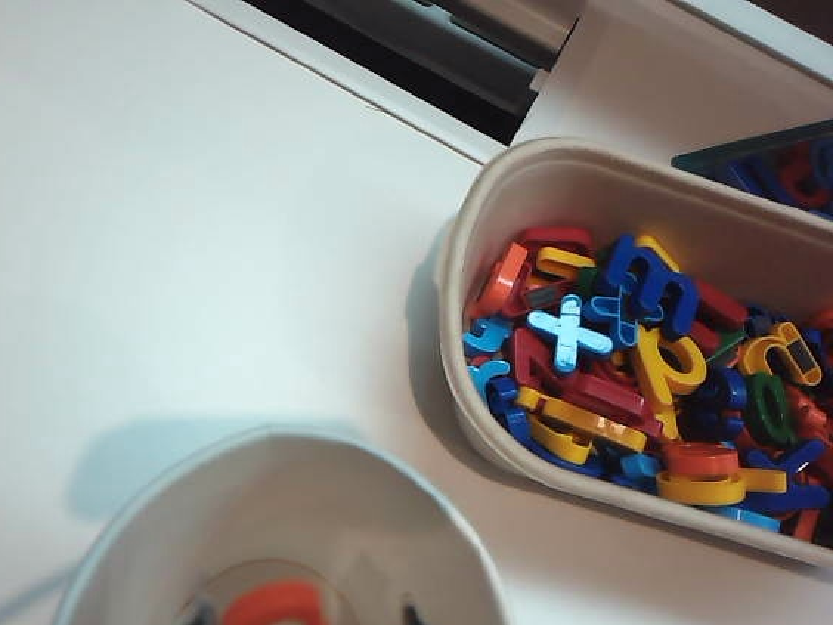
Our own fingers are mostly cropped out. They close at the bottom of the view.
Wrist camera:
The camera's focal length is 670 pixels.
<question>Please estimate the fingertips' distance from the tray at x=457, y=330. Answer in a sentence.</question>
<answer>From the fingertips, the distance to the tray at x=457, y=330 comes to 98 mm.</answer>
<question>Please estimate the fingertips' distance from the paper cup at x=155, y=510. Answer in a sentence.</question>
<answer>From the fingertips, the distance to the paper cup at x=155, y=510 comes to 34 mm.</answer>
